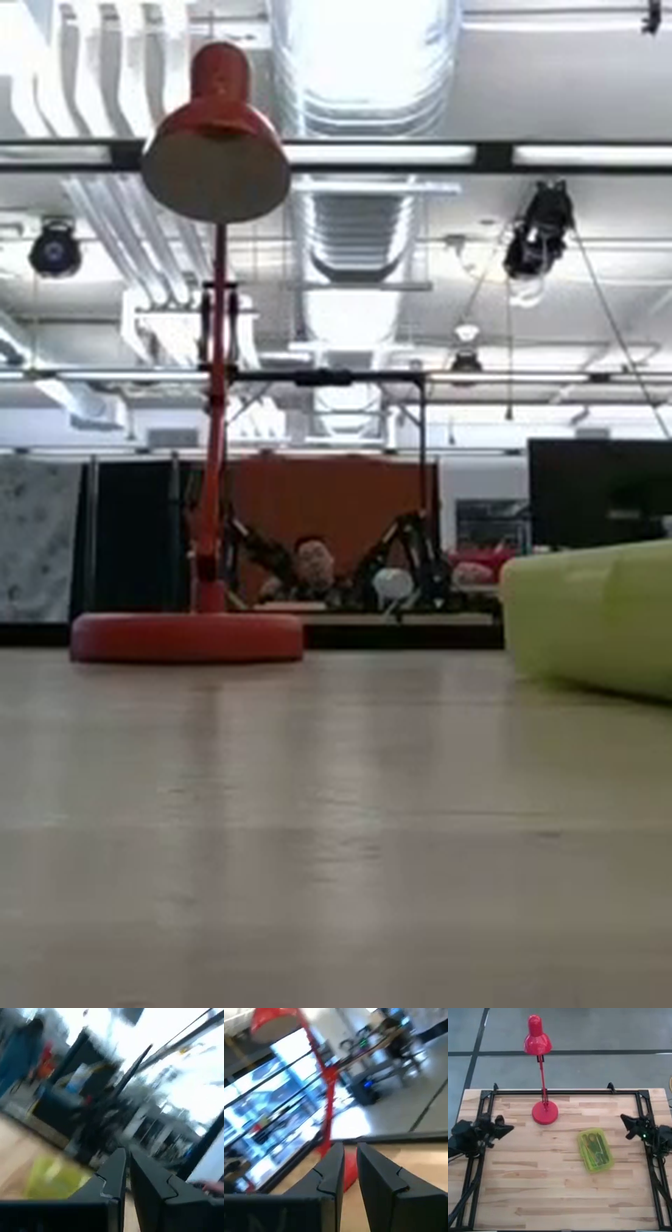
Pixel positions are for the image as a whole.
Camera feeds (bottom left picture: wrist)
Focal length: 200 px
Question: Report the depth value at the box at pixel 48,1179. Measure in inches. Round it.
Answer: Around 16 in.

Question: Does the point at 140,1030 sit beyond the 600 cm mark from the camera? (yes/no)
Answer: No

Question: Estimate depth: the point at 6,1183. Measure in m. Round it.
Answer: 0.33 m or so.

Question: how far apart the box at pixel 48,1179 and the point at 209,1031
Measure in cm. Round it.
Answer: About 315 cm, straight-line.

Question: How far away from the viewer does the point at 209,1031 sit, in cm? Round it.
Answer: Around 282 cm.

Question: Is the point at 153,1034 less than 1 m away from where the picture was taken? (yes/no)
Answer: No

